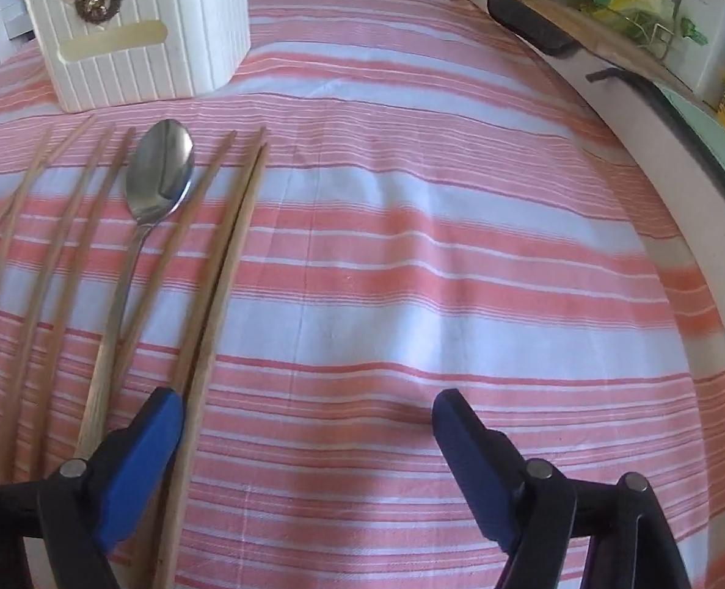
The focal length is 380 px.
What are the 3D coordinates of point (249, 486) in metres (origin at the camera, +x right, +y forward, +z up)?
(-0.034, 0.104, -0.061)

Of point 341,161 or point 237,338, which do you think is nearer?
point 237,338

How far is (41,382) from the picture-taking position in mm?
106

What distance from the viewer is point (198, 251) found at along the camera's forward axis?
15.2cm

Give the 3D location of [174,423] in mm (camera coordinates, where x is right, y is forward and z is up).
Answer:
(-54, 95, -39)

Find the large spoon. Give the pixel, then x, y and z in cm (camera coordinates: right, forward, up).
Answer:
[160, 176], at (-9.6, 15.6, 5.8)

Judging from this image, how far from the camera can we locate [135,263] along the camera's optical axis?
0.471ft

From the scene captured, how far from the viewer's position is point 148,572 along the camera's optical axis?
0.261 feet

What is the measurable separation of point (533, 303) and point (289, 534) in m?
0.135

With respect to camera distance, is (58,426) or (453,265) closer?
(58,426)

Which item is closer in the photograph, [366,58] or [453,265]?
[453,265]

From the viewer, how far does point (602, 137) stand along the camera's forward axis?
0.272m

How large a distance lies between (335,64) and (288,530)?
1.021 ft

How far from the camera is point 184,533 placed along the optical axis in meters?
0.091

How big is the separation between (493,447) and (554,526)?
0.028m

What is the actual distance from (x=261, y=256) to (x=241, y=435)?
0.075 m

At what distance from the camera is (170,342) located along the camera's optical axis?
12.7cm

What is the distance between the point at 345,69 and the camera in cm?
26.2
